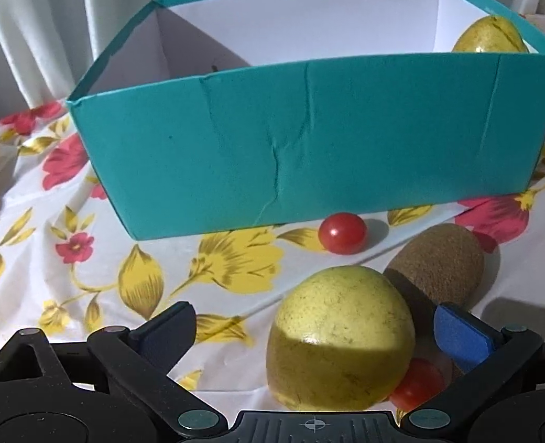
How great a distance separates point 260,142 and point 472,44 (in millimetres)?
146

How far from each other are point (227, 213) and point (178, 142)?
5.9cm

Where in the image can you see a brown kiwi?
[438, 269]

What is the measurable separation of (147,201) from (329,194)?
11.0 cm

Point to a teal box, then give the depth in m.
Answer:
(313, 148), 0.205 m

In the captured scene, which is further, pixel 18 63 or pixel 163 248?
pixel 18 63

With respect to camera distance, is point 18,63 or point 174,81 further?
point 18,63

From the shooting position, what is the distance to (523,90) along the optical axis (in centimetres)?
17.9

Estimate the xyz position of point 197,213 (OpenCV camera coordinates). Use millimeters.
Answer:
(-46, -5, 238)

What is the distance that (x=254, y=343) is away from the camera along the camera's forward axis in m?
0.196

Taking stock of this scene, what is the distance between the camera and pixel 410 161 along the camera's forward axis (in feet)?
0.705

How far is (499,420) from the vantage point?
2.21 inches

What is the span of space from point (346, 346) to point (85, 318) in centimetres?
17.3

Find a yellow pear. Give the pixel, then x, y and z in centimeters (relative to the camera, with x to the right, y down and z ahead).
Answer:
(491, 36), at (13.2, -11.4, 19.3)

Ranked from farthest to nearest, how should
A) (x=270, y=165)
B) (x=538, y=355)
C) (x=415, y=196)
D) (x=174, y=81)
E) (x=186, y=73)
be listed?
(x=186, y=73)
(x=415, y=196)
(x=270, y=165)
(x=174, y=81)
(x=538, y=355)

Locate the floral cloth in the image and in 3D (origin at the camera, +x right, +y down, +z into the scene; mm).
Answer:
(24, 232), at (-205, 10, 277)

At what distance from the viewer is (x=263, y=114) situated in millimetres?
188

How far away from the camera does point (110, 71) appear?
234 millimetres

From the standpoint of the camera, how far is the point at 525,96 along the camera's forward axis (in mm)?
182

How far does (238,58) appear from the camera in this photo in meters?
0.369

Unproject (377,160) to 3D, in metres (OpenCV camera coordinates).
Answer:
(0.058, -0.034, 0.213)
